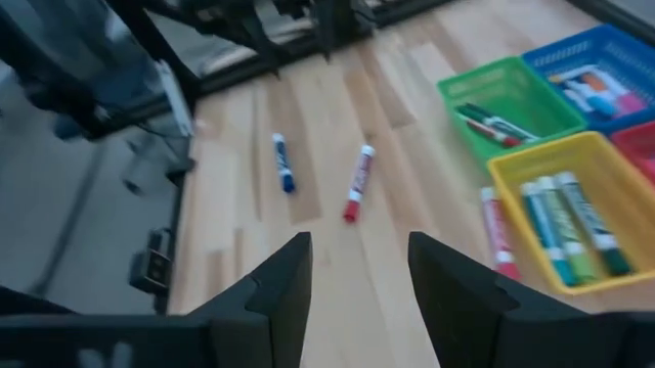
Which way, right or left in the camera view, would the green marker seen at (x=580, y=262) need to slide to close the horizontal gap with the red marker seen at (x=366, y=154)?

left

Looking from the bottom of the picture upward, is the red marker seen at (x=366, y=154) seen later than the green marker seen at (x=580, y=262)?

yes

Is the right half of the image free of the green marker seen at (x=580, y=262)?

no

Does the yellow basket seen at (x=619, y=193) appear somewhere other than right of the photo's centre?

no

